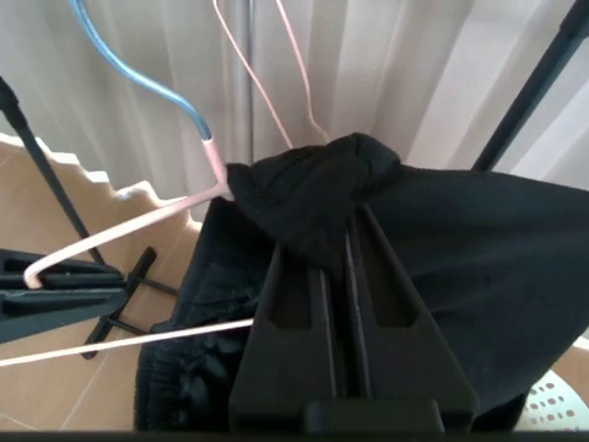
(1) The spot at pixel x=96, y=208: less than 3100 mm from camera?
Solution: Yep.
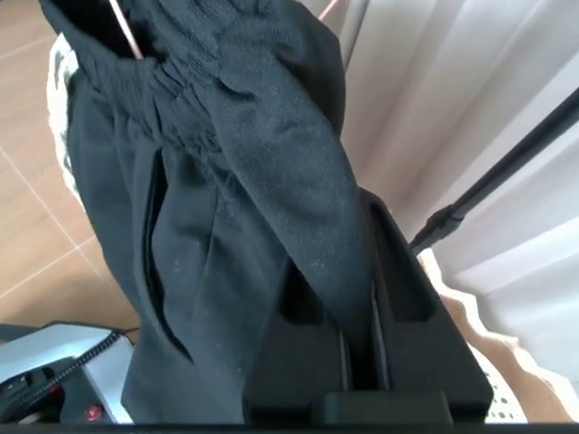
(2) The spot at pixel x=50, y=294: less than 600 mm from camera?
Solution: Nope.
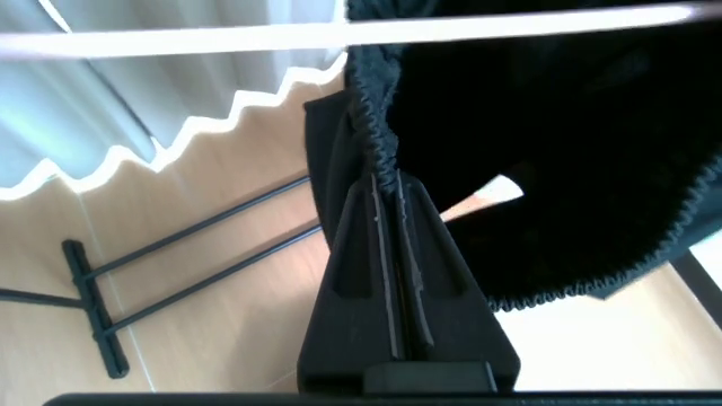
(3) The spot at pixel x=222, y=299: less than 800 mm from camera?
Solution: Nope.
